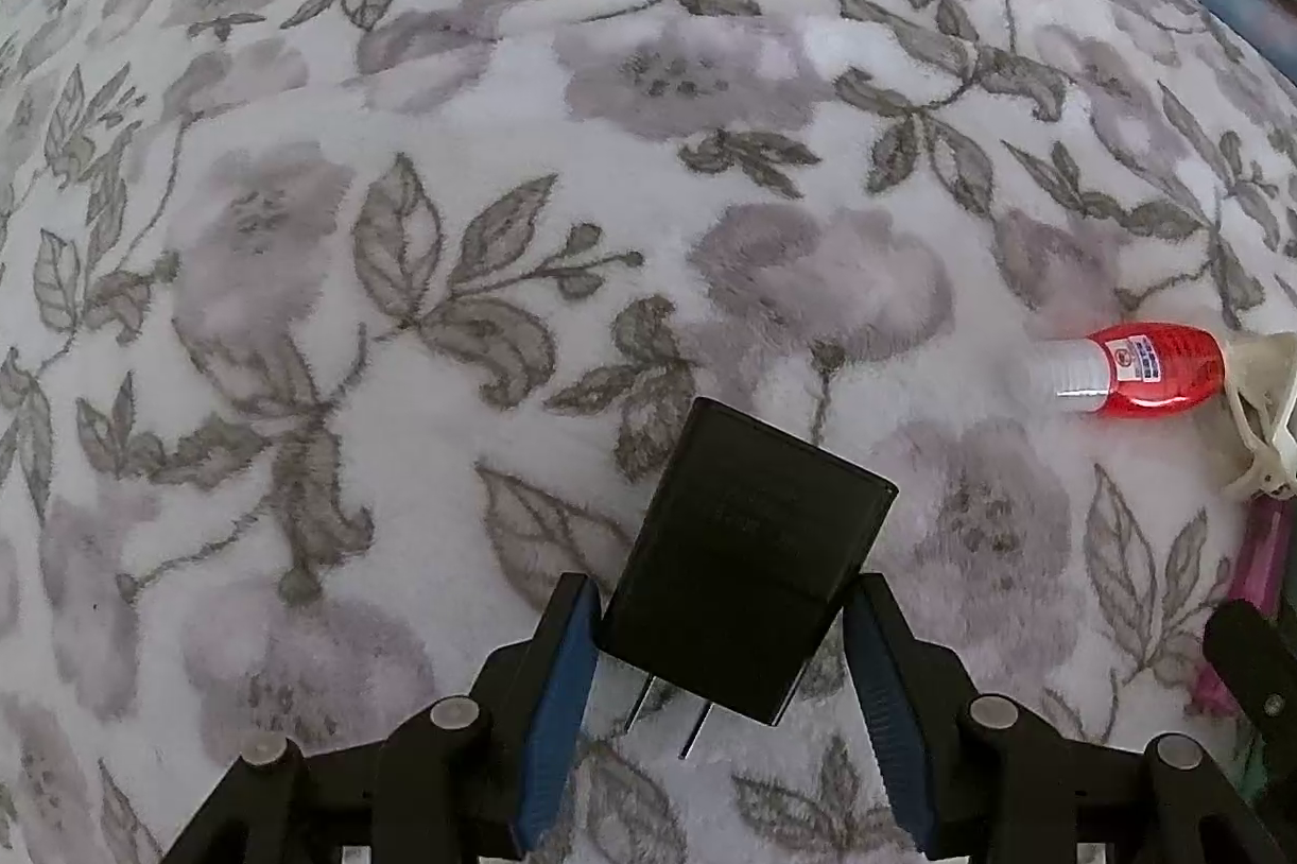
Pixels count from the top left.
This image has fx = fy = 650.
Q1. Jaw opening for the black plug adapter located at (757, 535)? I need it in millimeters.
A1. roughly 38 millimeters

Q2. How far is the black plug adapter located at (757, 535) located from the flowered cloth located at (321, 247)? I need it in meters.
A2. roughly 0.134 meters

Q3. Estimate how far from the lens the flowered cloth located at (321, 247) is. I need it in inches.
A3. roughly 5.7 inches

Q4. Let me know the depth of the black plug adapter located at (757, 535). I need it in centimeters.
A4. roughly 11.2 centimeters

